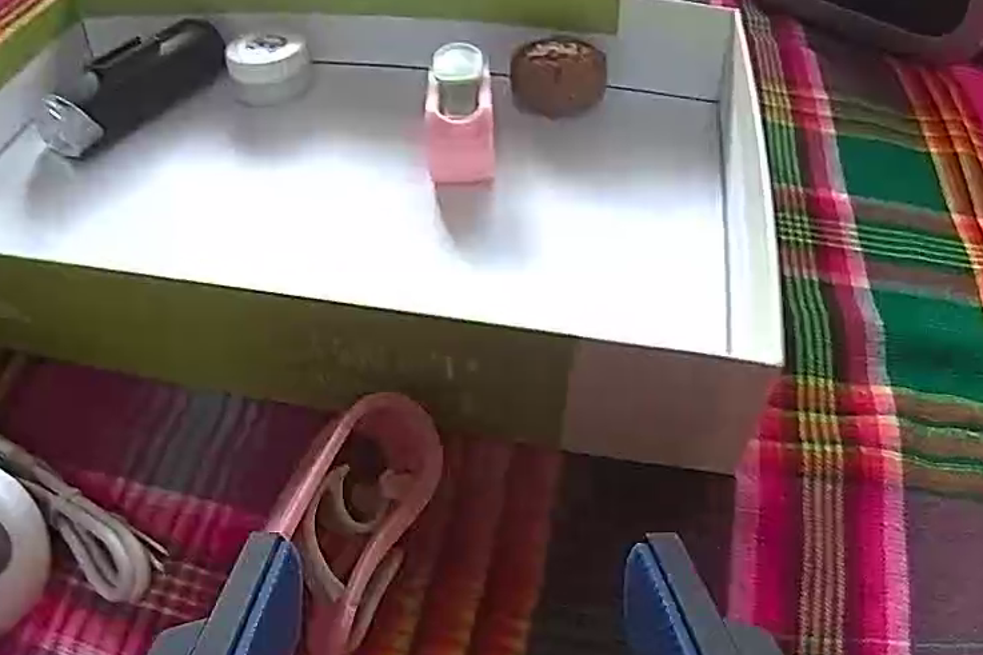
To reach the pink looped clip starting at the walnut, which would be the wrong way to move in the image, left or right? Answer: right
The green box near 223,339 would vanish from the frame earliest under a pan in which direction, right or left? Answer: right
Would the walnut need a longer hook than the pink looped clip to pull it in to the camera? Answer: yes
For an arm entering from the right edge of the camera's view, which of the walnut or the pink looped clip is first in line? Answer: the walnut
